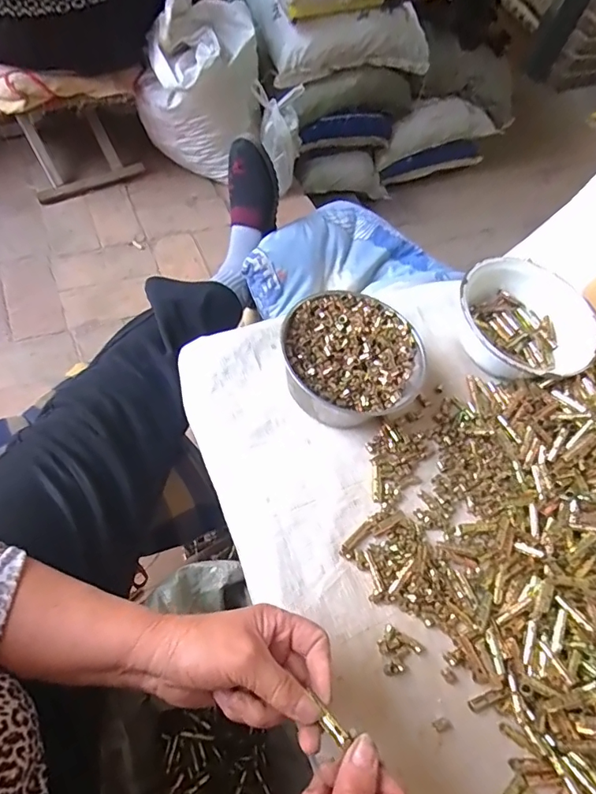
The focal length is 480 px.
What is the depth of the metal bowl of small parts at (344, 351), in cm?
54.8
